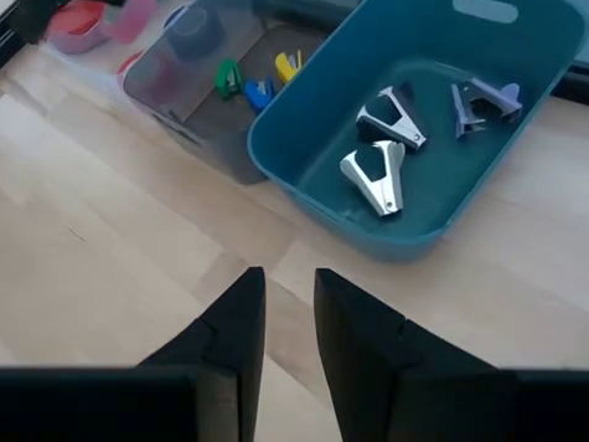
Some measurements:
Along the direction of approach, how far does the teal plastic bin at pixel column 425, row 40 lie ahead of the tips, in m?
0.270 meters.
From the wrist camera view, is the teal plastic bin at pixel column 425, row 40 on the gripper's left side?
No.
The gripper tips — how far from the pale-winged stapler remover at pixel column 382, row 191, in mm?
210 millimeters.
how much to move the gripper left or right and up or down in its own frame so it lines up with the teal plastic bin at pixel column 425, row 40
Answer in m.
0.132 meters right / 0.076 meters up.
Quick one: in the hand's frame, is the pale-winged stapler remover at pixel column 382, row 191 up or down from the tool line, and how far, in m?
0.032 meters down.
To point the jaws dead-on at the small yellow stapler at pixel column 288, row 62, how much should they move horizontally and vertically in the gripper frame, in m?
0.021 meters right / 0.058 meters up.
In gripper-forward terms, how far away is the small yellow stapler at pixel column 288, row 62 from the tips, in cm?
31.4 centimeters.
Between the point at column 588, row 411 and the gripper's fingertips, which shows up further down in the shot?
The point at column 588, row 411.
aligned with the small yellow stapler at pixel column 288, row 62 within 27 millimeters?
No.
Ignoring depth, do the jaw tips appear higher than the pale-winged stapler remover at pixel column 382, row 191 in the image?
No.
